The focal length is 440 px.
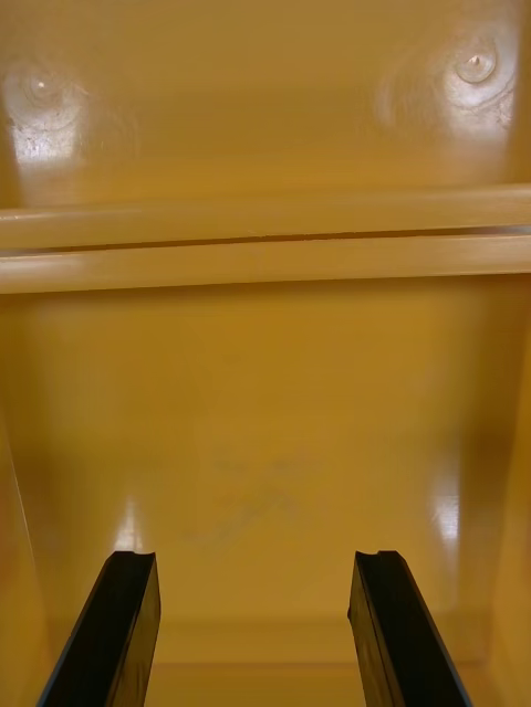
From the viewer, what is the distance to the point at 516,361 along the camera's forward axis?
0.797 feet

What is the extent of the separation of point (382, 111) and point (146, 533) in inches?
10.74

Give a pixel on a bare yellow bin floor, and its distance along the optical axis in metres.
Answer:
(266, 388), 0.248 metres

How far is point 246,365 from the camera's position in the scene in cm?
24.4

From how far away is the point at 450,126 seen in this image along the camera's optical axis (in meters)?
0.212

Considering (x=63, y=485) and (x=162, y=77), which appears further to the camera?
(x=63, y=485)

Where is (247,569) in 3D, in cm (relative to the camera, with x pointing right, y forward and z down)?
(-0.6, 28.0, 14.0)

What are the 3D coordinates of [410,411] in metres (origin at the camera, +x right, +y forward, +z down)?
(0.089, 0.251, 0.034)

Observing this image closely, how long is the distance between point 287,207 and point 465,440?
180 millimetres

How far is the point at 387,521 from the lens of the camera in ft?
0.885

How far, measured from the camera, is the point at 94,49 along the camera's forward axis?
20.4 centimetres

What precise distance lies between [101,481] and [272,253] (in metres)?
0.182

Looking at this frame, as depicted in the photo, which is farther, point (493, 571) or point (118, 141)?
point (493, 571)

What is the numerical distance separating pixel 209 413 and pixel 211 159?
136 mm

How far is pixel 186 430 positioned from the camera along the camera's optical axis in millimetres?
255

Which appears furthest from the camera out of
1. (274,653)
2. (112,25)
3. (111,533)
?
(274,653)

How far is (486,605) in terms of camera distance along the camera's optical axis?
0.286 m

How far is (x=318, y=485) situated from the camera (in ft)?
0.865
